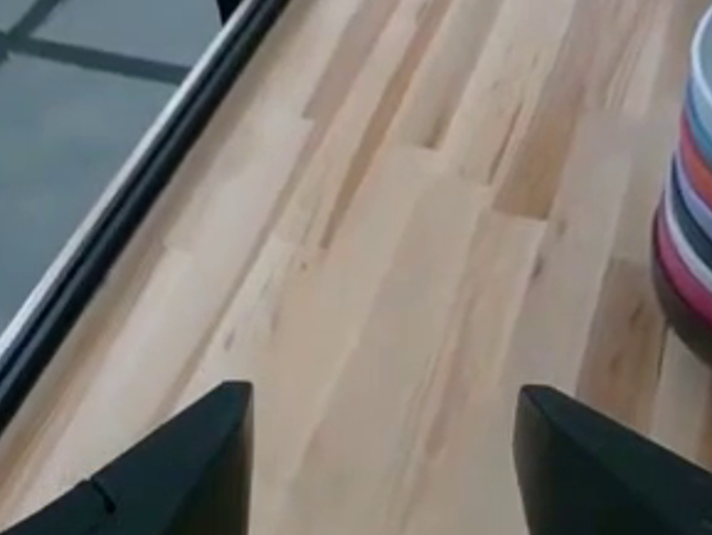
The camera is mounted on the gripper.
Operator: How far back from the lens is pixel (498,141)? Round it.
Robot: approx. 59 centimeters
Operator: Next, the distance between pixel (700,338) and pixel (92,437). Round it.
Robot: approx. 35 centimeters
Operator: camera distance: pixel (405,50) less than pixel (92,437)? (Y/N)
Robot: N
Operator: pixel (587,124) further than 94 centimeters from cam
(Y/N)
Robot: N
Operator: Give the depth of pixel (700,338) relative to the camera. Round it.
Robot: approx. 41 centimeters
